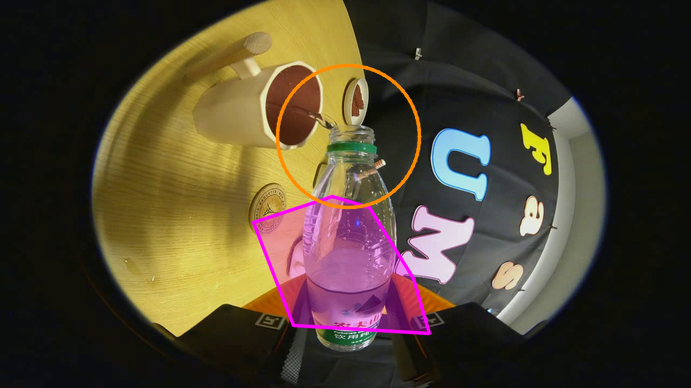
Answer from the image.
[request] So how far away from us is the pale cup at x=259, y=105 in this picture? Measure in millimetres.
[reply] 58 millimetres
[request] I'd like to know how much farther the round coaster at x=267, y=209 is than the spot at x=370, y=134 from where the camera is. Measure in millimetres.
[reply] 165 millimetres
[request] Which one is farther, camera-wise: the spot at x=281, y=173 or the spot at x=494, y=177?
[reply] the spot at x=494, y=177
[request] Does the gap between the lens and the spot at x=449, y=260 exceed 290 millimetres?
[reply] yes
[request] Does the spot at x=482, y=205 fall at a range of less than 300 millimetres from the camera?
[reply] no
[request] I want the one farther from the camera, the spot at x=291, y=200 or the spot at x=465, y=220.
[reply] the spot at x=465, y=220
